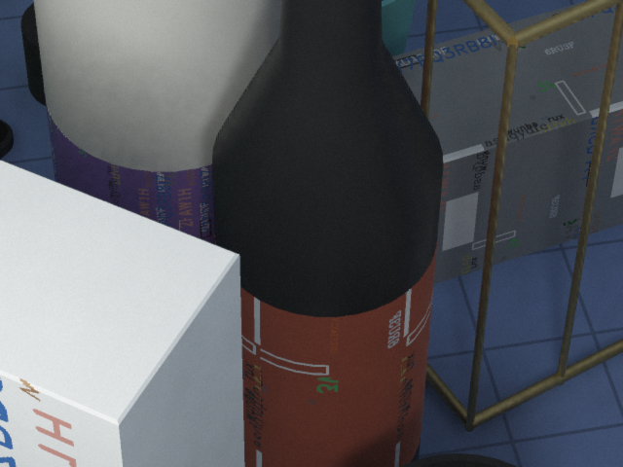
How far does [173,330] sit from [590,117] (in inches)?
14.74

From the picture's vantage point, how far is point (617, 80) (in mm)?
863

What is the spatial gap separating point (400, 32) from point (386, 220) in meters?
0.251

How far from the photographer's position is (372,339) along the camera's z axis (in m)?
0.697

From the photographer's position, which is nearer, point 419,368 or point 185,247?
point 185,247

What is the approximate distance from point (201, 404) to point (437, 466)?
177 millimetres

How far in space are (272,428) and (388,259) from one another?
0.325 feet

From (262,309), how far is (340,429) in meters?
0.065

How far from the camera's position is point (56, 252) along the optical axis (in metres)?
0.529

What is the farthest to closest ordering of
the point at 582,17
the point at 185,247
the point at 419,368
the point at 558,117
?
the point at 558,117
the point at 419,368
the point at 582,17
the point at 185,247

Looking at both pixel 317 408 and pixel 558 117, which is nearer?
pixel 317 408

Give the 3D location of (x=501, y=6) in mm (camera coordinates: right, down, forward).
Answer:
(92, -110, 1006)

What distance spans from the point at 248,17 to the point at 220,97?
0.107ft

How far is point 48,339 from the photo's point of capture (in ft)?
1.674

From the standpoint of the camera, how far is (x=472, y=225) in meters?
0.869

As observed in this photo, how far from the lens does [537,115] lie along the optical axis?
2.784 feet

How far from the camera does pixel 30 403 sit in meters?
0.506

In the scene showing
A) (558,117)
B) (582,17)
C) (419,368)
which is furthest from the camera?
(558,117)

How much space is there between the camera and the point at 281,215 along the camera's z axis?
65.5 cm

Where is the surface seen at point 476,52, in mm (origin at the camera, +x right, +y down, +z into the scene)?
(69, -76, 873)

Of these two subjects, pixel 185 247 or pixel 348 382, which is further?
pixel 348 382

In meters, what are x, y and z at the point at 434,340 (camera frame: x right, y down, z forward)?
(0.052, 0.045, 0.869)

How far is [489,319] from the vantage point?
2.876 ft
